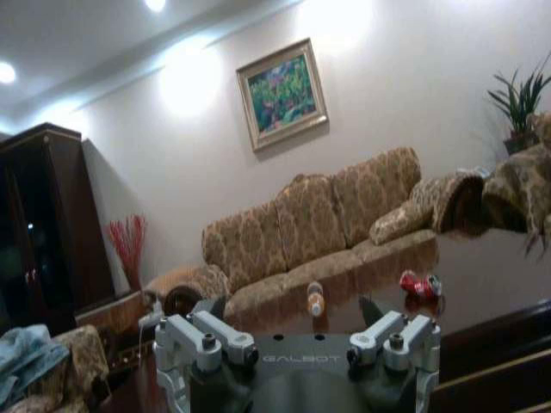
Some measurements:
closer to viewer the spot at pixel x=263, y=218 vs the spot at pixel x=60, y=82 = The spot at pixel x=263, y=218.
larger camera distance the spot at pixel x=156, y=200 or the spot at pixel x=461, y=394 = The spot at pixel x=156, y=200.
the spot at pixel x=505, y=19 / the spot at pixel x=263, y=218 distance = 2.69 meters.
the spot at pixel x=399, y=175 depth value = 2.43 meters.
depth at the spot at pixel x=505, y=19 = 2.64 meters.
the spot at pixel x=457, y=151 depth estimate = 2.71 meters.
